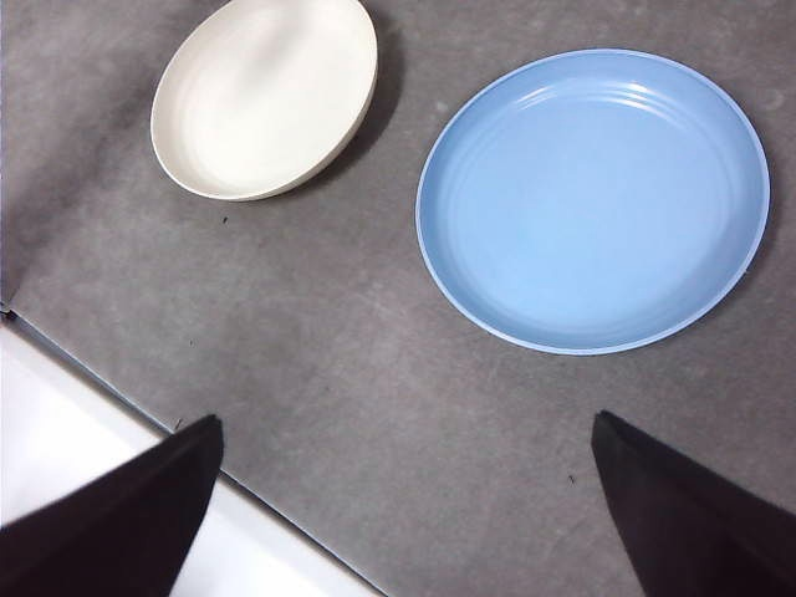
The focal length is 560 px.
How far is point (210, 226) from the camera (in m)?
0.446
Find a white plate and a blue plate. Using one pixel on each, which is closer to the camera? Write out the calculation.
White plate: pixel (264, 93), depth ≈ 46.6 cm
Blue plate: pixel (592, 195), depth ≈ 35.6 cm
Depths: 35.6 < 46.6
Closer to the camera: blue plate
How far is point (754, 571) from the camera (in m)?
0.073
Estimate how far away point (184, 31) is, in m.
0.529
